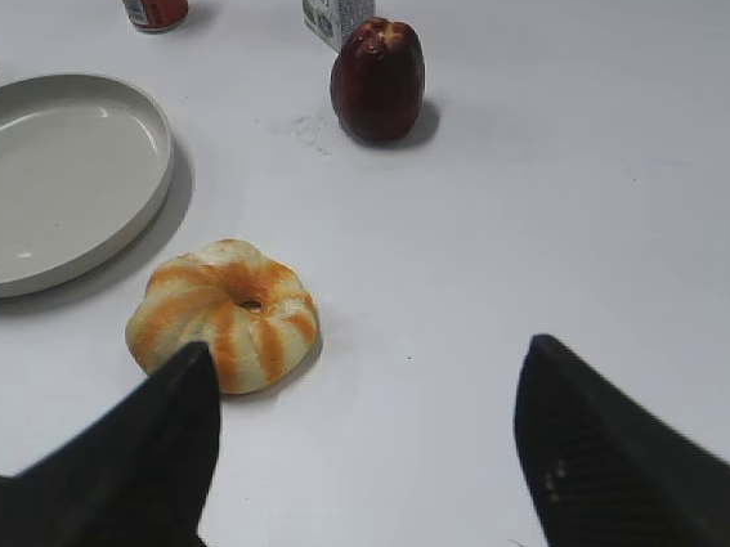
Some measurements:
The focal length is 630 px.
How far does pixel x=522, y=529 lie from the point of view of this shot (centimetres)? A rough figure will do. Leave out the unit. 31
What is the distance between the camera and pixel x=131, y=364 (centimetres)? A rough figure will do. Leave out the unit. 39
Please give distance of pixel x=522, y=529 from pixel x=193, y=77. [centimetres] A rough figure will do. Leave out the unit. 45
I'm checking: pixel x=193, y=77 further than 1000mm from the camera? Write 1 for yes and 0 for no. 0
